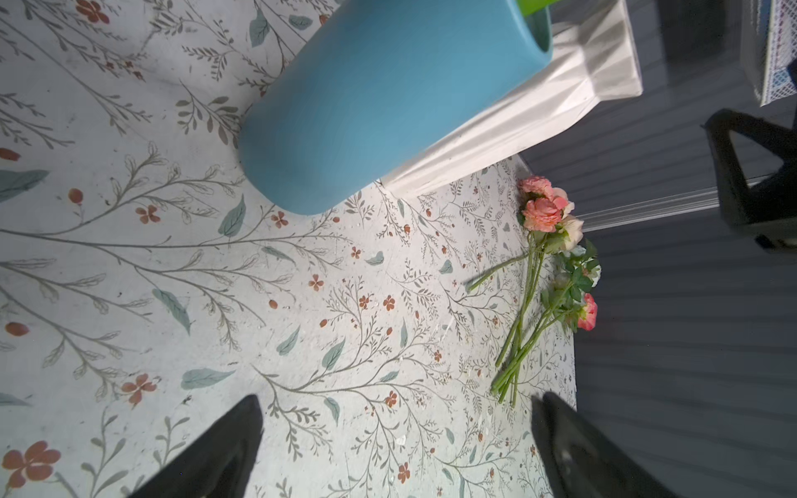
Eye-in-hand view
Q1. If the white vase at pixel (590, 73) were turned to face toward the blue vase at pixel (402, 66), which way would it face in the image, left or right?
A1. Left

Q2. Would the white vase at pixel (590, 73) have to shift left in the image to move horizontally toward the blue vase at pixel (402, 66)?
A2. Yes

